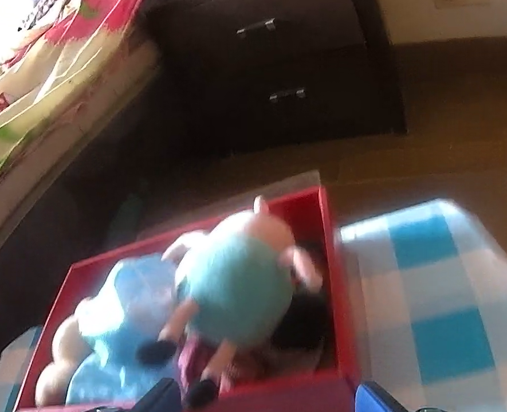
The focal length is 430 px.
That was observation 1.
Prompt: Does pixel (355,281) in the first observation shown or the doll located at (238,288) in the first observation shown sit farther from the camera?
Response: I'd go with pixel (355,281) in the first observation shown.

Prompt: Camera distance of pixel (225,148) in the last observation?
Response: I'd say 1.199 m.

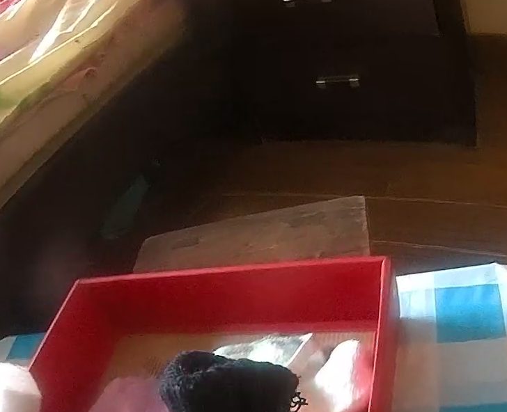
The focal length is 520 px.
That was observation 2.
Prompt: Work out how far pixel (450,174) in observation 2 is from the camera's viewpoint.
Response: That's 0.953 m.

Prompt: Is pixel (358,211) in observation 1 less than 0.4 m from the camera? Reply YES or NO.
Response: NO

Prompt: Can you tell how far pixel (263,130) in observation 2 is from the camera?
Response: It's roughly 1.206 m from the lens.

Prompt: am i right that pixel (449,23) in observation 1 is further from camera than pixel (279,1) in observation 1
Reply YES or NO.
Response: YES

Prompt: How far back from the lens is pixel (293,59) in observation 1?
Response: About 0.960 m.

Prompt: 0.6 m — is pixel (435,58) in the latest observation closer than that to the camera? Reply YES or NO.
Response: NO

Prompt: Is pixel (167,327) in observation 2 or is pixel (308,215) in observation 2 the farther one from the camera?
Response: Pixel (308,215) in observation 2 lies farther out.

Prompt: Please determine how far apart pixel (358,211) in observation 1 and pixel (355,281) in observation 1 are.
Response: Looks like 0.511 m.

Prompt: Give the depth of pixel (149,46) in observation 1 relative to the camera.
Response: Close to 1.006 m.

